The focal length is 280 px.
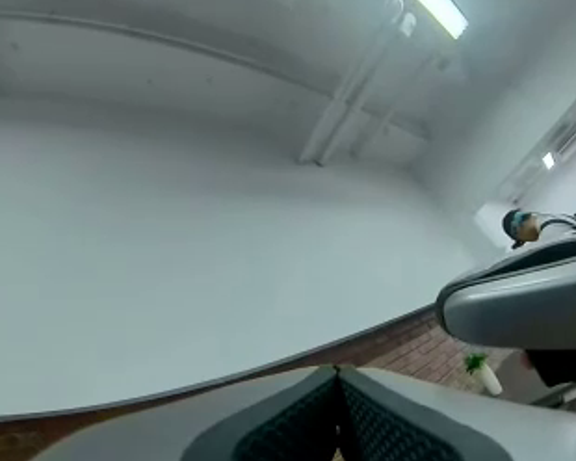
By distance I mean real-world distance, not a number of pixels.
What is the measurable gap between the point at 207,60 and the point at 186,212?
1.075m

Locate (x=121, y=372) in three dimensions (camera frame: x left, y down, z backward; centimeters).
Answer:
(51.7, 42.7, -76.5)

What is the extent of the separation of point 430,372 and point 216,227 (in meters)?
1.442

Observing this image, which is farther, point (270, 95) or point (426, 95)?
point (426, 95)

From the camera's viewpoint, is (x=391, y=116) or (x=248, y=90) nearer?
(x=248, y=90)

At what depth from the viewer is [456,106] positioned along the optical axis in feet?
9.095

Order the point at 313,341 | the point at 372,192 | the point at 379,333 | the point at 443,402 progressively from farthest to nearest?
the point at 372,192
the point at 379,333
the point at 313,341
the point at 443,402

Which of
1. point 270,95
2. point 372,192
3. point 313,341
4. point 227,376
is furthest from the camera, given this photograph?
point 372,192

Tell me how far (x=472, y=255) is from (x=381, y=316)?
183.4 cm

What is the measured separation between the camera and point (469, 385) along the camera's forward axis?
1435mm

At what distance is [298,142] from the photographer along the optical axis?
2.431 m

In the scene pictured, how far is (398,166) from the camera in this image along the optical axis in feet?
10.562

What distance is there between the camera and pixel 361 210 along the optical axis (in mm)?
2084

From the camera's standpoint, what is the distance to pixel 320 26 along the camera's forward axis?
1.888 metres

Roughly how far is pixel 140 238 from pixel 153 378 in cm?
56.2

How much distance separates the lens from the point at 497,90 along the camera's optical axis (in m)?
2.413

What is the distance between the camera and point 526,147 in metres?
2.256

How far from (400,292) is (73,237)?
167.9cm

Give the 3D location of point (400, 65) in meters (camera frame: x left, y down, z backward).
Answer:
(-0.971, -1.500, -2.172)

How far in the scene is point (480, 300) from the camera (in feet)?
0.264

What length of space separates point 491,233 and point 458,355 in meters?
1.729

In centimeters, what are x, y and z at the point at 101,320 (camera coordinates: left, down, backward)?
(62.2, 29.2, -84.5)

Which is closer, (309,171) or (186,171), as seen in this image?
(186,171)
